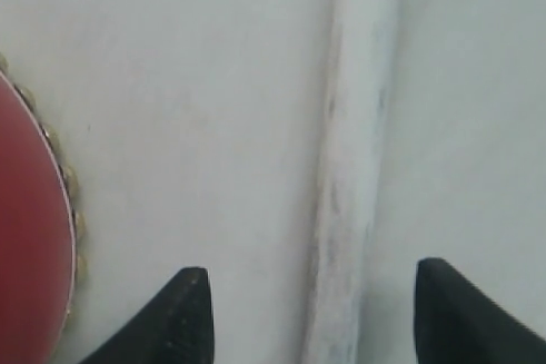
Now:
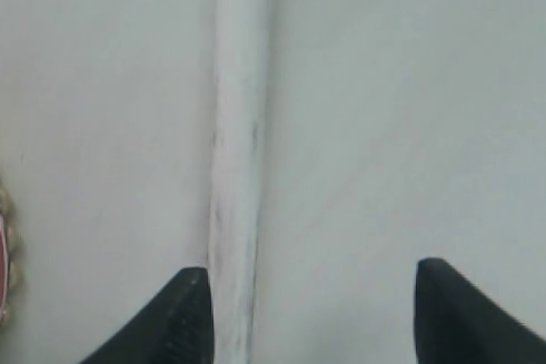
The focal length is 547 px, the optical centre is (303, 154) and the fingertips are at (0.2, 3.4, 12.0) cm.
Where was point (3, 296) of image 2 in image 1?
[71, 289]
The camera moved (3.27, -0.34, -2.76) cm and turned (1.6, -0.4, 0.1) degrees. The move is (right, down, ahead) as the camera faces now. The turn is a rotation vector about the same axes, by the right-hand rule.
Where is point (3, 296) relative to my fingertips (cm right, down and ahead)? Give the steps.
Same point in image 1: (71, 289)
Lens distortion: small
Corrected for the turn = (71, 289) rotated by (-1.6, 0.4, -0.1) degrees = (74, 305)
Shift in x = 74 - 3 = 71 px
Pixels from centre = 74 - 303 = -229 px
Depth = (focal length * move right - pixels from centre * move ahead) / shift = (547 * 3.27 - (-229) * (-2.76)) / 71 = (1788.69 - 632.04) / 71 = 1156.65 / 71 = 16.3 cm
Right of the camera = (x - centre x) * depth / focal length = (3 - 303) * 16.3 / 547 = -8.9 cm
Down from the camera = (y - centre y) * depth / focal length = (296 - 154) * 16.3 / 547 = 4.2 cm
From the fingertips = (right, down, depth) - fingertips = (-8.9, 4.2, 16.3) - (0.2, 3.4, 12.0) = (-9.1, 0.8, 4.3) cm
Between the fingers? no
